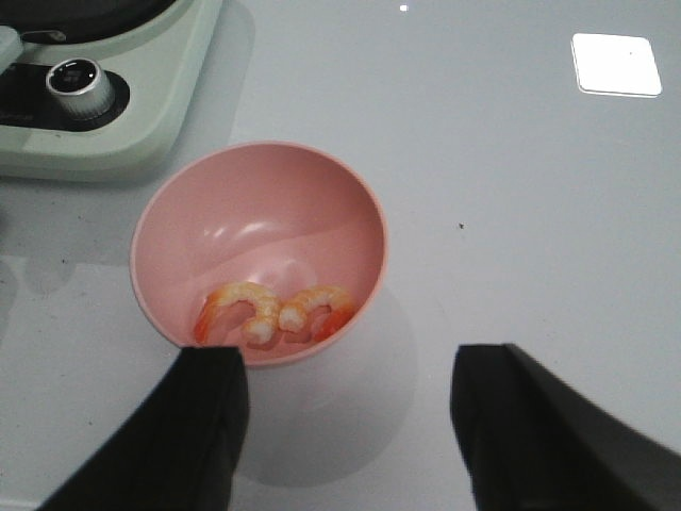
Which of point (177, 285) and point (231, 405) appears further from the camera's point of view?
point (177, 285)

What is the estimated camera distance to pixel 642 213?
35.3 centimetres

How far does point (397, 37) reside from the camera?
1.448 ft

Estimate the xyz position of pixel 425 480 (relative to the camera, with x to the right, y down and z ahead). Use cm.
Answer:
(4.1, 12.0, 26.8)

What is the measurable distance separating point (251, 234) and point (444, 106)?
183 mm

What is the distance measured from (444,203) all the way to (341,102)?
0.389ft

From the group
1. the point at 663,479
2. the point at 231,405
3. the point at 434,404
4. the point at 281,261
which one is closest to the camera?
the point at 663,479

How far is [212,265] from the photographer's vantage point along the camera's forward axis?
31.9 cm

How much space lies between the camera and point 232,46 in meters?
0.433

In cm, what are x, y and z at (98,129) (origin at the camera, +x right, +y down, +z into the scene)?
(-14.4, -6.7, 30.7)

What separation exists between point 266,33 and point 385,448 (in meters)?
0.342

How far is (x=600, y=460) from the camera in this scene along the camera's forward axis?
0.072m

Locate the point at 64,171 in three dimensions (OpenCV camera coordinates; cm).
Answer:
(-17.4, -4.5, 32.7)

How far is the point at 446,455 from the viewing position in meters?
0.274

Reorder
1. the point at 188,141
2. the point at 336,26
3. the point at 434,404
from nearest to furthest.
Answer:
1. the point at 434,404
2. the point at 188,141
3. the point at 336,26

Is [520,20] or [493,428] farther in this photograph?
[520,20]

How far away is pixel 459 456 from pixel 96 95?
284 millimetres

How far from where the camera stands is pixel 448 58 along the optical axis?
0.430 m

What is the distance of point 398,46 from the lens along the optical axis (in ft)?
1.431

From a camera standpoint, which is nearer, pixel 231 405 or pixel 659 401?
pixel 231 405

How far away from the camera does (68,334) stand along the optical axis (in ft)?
1.004

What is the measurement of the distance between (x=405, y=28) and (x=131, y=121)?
0.825 ft

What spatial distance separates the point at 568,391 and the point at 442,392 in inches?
8.19
